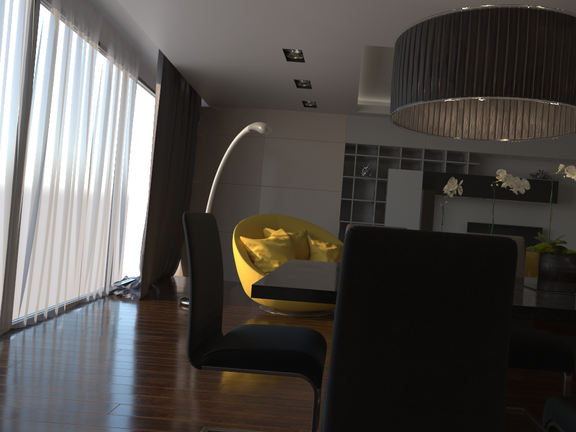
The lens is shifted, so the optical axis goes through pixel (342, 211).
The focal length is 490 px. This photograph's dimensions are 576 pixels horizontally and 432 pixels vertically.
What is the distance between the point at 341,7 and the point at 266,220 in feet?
8.95

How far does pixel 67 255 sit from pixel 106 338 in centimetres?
108

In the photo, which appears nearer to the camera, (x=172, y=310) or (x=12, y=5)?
(x=12, y=5)

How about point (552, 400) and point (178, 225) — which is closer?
point (552, 400)

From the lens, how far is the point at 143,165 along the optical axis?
6350 mm

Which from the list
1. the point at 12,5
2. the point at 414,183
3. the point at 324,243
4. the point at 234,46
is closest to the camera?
the point at 12,5

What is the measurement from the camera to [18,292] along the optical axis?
3549mm

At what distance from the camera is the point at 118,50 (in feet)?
16.4

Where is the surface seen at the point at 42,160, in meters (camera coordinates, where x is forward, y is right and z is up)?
(3.65, -2.21, 0.38)

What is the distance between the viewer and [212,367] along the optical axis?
180 cm

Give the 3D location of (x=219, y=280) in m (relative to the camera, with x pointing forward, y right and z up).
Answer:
(2.10, -0.52, -0.30)

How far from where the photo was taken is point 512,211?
7.38m

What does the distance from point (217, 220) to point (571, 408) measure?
6245mm

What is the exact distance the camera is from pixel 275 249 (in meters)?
4.99

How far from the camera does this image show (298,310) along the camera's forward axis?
15.8 ft

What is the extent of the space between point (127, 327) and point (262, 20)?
105 inches

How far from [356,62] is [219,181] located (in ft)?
10.6

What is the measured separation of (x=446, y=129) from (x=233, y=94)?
185 inches

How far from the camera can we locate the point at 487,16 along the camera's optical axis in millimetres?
1634

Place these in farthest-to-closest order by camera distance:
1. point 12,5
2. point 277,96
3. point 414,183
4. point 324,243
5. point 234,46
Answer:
point 414,183 > point 277,96 > point 324,243 > point 234,46 > point 12,5

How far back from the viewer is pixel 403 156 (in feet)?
24.3

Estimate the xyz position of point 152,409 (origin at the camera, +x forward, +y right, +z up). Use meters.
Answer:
(2.39, -0.92, -0.96)

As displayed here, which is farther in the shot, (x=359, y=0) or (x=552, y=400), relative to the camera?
(x=359, y=0)
